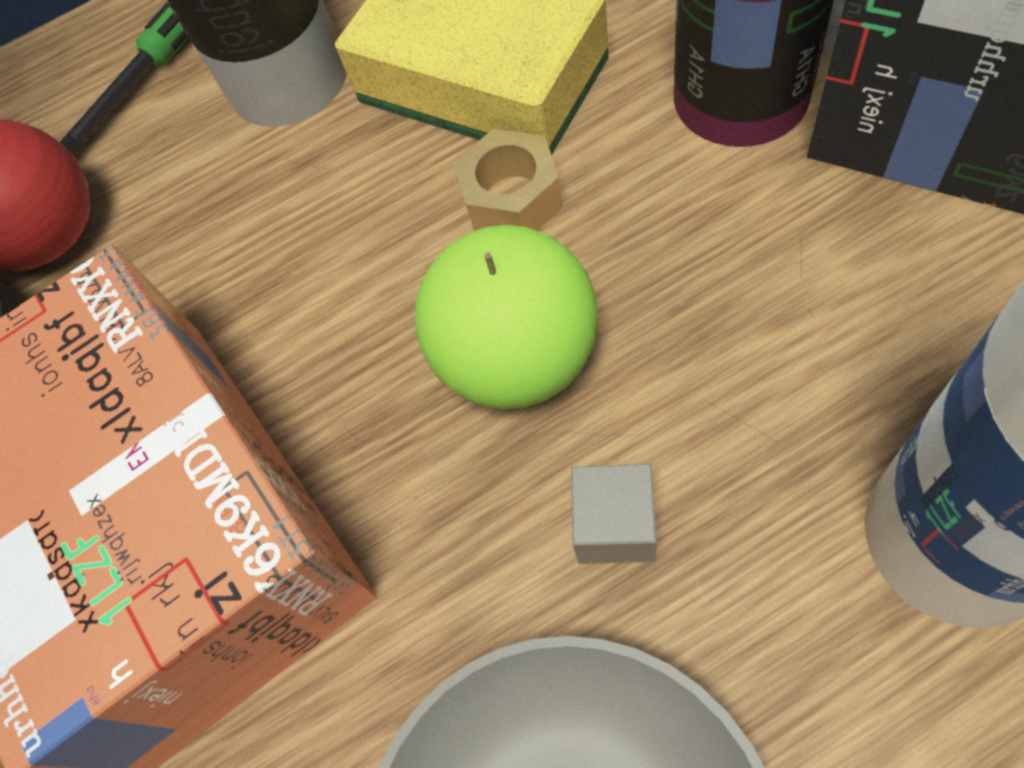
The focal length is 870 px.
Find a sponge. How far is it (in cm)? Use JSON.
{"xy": [477, 62], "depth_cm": 35.4}
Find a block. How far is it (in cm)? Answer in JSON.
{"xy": [613, 514], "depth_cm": 27.6}
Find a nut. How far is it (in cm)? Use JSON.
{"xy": [504, 163], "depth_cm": 36.4}
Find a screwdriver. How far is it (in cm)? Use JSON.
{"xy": [150, 52], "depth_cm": 41.9}
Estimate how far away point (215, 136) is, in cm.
40.7
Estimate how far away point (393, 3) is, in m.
0.38
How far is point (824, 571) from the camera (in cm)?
28.5
